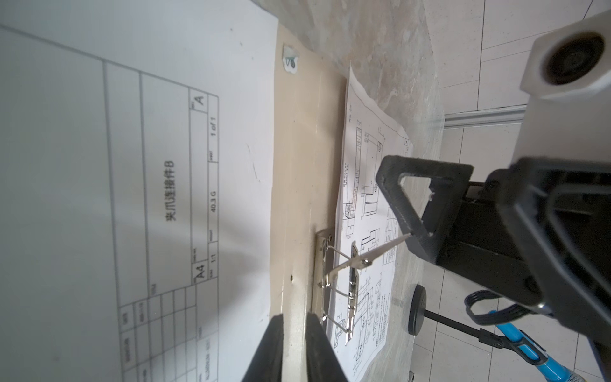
To reach the folder seen at (298, 166), how far do I go left or right, up or down, forward or back?
=> right: 0.3 cm, up: 4.8 cm, forward: 6.4 cm
